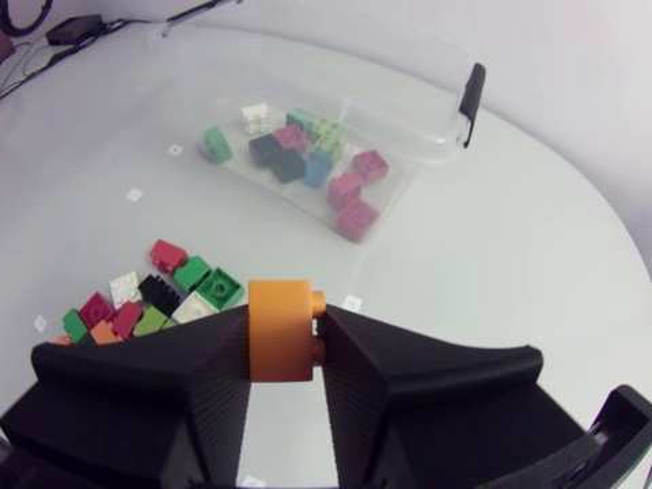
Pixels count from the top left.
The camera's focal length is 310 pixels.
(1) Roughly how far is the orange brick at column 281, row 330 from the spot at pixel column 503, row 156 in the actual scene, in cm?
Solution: 49.3 centimetres
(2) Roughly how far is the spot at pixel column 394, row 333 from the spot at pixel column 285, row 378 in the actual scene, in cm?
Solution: 3.8 centimetres
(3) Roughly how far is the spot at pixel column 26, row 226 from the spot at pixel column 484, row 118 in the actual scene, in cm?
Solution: 76.2 centimetres
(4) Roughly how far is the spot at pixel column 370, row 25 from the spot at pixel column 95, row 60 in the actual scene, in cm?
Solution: 66.1 centimetres
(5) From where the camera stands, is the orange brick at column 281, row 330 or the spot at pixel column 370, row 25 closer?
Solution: the orange brick at column 281, row 330
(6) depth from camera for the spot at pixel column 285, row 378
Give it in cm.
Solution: 8.5 centimetres
